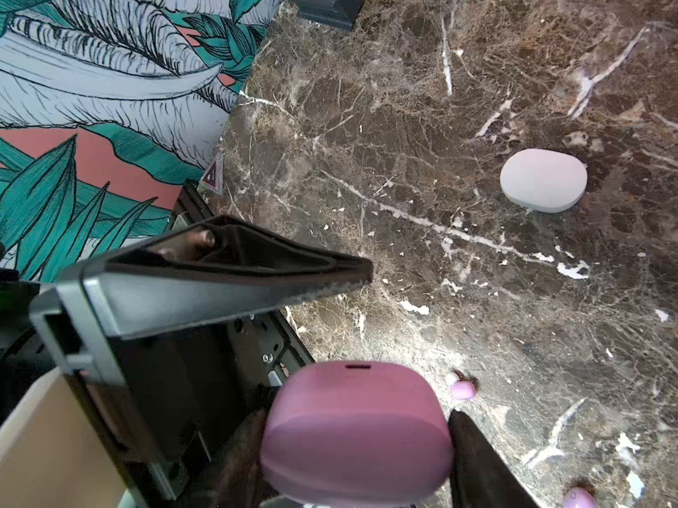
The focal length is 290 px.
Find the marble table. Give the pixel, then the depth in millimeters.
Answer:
(389, 131), 336 millimeters

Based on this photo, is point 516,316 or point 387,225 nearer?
point 516,316

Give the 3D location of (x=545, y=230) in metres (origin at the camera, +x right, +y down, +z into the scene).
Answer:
(0.174, -0.018, 0.233)

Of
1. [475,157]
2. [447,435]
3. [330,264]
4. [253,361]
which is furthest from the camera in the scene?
[475,157]

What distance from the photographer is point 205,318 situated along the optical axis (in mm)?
88

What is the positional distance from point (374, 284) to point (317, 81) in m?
0.286

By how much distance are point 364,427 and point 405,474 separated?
19 millimetres

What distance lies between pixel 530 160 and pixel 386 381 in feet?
0.731

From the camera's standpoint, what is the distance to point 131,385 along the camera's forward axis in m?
0.093

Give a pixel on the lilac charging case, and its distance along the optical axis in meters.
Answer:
[356, 434], 0.080 meters

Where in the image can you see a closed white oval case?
(543, 180)

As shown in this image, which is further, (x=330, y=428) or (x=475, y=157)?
(x=475, y=157)

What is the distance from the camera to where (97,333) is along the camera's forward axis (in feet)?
0.287

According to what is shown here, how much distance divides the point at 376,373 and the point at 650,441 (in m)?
0.239

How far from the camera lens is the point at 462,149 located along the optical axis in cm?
28.3

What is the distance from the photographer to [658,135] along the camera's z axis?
200mm

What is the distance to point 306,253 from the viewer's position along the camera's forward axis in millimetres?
112

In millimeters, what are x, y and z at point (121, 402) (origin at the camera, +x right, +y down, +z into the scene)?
(-70, 45, 95)

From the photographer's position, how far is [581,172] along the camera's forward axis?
204 millimetres

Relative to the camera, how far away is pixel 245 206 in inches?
19.09
